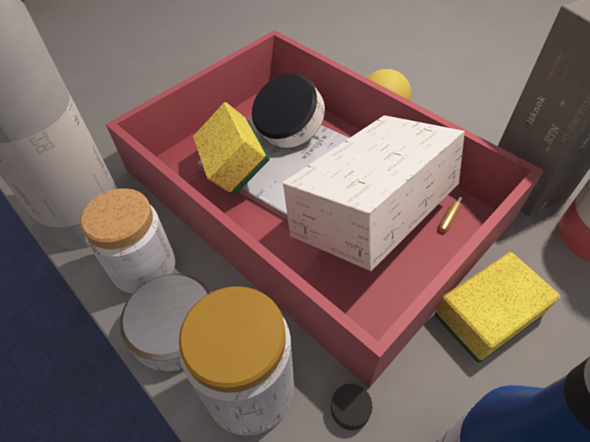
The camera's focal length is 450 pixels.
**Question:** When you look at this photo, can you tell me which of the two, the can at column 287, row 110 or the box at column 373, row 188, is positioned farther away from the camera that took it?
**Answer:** The can

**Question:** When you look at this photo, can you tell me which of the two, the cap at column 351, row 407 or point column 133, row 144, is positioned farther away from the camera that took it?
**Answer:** Point column 133, row 144

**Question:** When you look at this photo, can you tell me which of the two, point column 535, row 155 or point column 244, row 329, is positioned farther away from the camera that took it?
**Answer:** Point column 535, row 155

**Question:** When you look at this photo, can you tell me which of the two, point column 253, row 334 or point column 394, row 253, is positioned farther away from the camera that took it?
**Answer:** Point column 394, row 253

